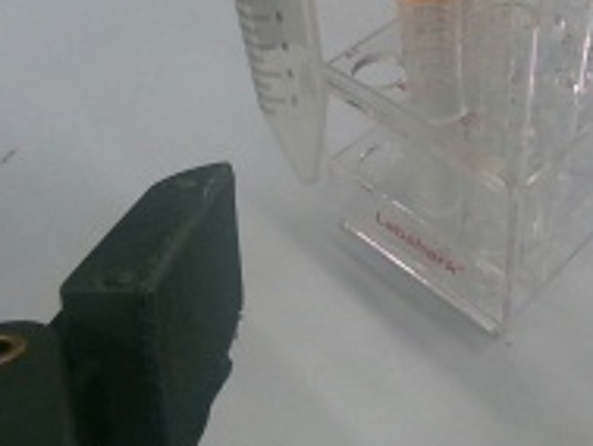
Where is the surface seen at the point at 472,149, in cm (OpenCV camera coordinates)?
(4.7, -2.0, 17.7)

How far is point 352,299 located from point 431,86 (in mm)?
84

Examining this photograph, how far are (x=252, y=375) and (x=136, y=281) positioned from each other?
6.38 inches

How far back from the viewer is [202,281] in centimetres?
8.5

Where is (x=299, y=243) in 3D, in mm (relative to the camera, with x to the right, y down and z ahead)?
(2, 8, 262)

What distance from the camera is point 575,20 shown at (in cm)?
21.1

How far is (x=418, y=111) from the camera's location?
0.629ft

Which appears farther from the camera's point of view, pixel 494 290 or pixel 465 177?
pixel 494 290

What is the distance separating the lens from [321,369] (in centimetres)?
22.5

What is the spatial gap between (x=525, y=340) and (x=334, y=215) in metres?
0.089

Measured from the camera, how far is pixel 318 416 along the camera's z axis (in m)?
0.215

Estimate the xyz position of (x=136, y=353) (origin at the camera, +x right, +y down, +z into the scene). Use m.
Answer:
(-0.016, 0.013, 0.072)

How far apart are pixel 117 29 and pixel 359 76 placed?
0.694 feet

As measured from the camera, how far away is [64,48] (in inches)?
14.81

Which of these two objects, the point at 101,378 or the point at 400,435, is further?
the point at 400,435

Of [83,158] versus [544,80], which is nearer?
[544,80]

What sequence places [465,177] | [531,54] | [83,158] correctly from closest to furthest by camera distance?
[465,177]
[531,54]
[83,158]

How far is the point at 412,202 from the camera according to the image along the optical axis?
213 mm

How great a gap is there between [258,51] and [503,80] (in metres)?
0.087

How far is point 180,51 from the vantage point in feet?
1.173

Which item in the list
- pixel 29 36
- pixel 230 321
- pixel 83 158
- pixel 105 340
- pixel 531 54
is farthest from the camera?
pixel 29 36

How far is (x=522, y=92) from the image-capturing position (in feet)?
0.626
